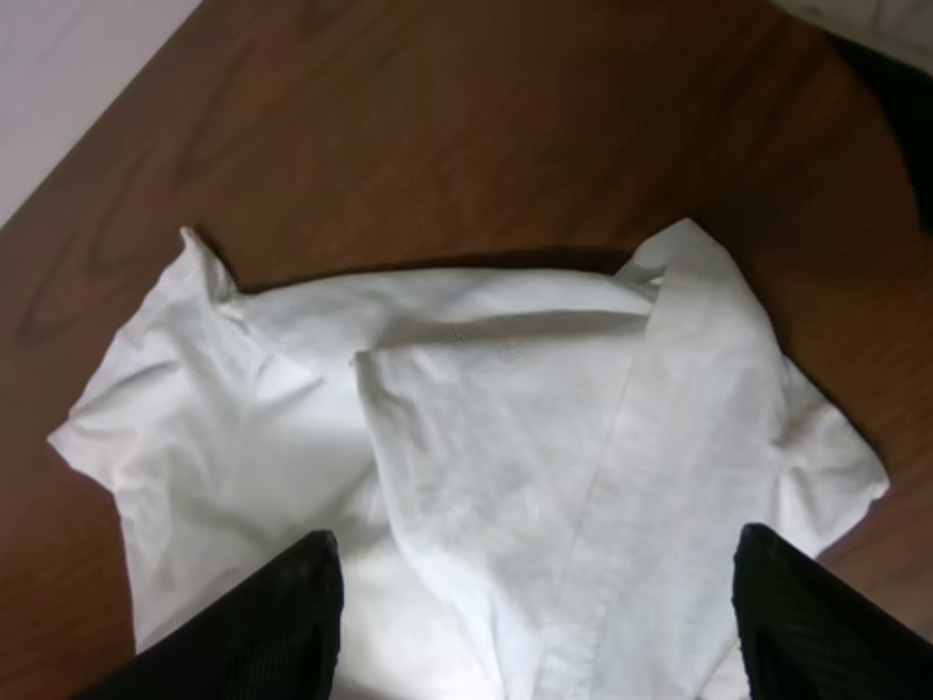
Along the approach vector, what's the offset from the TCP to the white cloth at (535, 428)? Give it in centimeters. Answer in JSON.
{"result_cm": 15.6}
